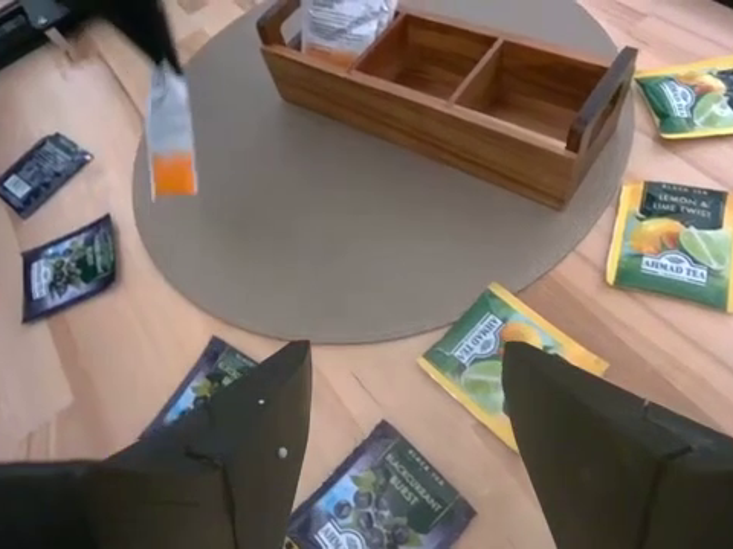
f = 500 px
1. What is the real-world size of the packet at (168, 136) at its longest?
about 7.5 centimeters
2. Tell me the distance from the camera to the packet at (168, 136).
about 29.4 centimeters
